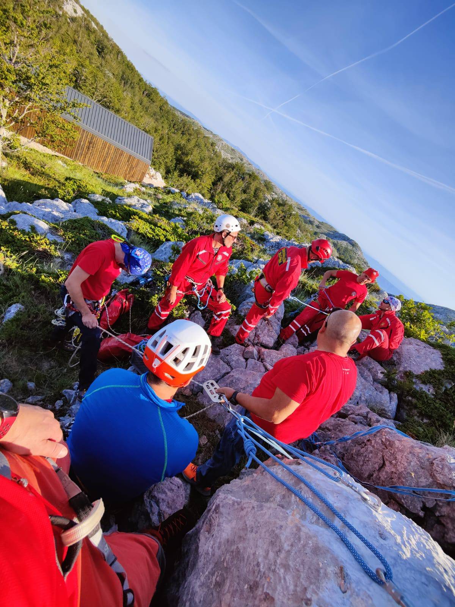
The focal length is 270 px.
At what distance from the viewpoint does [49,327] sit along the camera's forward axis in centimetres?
481

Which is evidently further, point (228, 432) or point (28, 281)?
point (28, 281)

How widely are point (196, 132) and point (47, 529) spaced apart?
66004 millimetres

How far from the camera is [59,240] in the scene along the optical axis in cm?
699

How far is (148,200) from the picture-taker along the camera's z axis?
57.1 feet

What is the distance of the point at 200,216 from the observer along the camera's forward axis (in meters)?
16.1

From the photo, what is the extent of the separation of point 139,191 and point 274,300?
60.6 ft

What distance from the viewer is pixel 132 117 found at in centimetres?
3847

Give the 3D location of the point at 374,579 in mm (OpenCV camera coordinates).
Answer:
(667, 1253, 1211)

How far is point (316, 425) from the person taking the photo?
277cm

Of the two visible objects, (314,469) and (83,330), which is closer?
(314,469)

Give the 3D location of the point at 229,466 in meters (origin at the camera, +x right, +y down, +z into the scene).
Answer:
(0.02, 1.83, 3.00)

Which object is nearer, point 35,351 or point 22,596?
point 22,596

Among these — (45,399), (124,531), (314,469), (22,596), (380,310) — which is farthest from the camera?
(380,310)

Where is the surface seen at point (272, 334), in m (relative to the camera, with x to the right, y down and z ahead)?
(1.13, 0.78, 6.70)

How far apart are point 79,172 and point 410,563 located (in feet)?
76.8

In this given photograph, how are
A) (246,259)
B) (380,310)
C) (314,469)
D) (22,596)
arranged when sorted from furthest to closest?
(246,259) > (380,310) > (314,469) > (22,596)

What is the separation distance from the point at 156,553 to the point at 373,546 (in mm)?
1580

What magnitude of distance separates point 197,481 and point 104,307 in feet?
11.2

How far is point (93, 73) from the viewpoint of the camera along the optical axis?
3462cm

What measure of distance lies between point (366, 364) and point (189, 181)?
37715mm

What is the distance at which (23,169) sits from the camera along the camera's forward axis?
13070 millimetres

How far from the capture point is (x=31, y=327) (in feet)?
15.4
